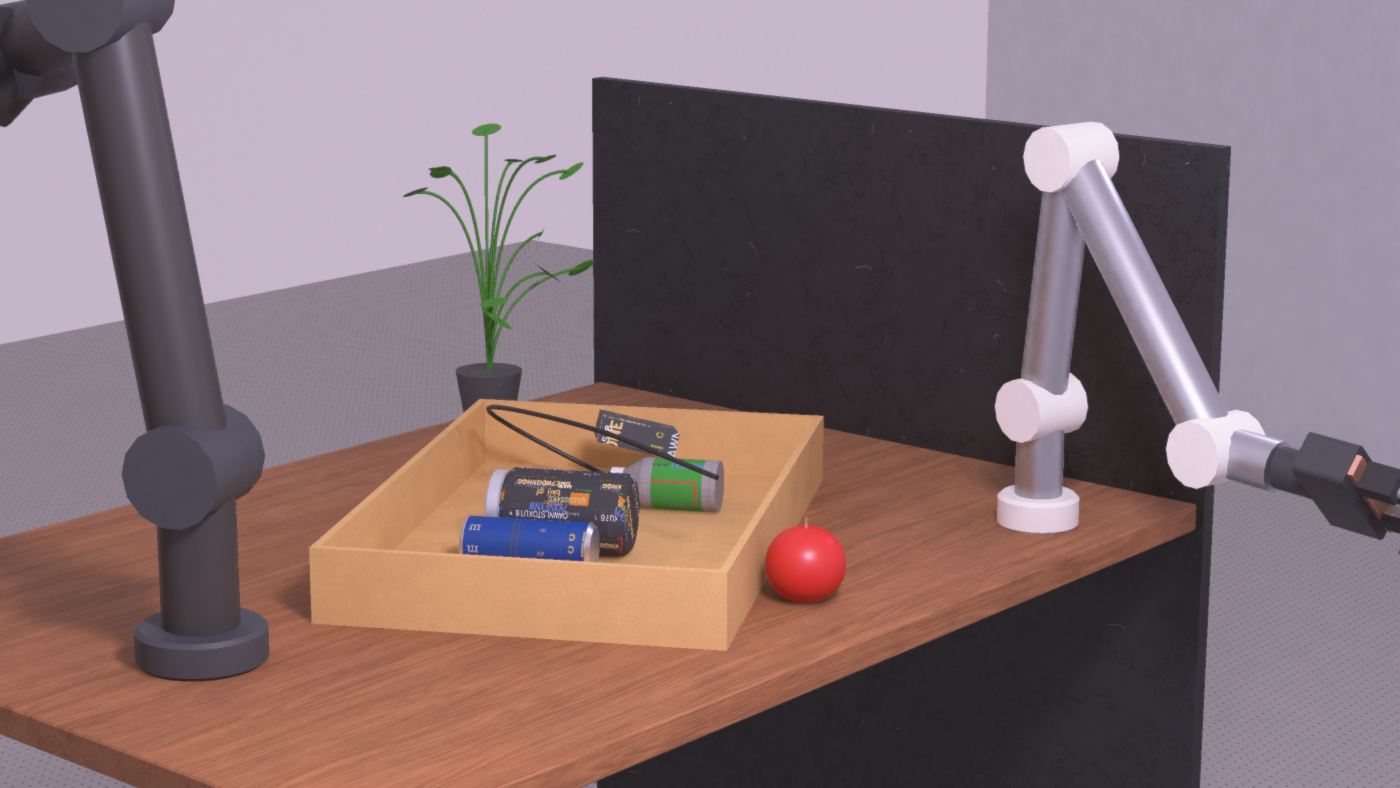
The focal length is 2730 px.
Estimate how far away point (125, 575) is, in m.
2.730
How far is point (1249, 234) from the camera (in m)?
6.522
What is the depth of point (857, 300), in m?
3.246
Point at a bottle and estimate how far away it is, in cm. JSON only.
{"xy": [677, 484], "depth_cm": 292.1}
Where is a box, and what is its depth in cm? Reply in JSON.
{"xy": [638, 432], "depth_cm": 295.2}
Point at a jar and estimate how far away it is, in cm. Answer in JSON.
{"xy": [570, 501], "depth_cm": 275.1}
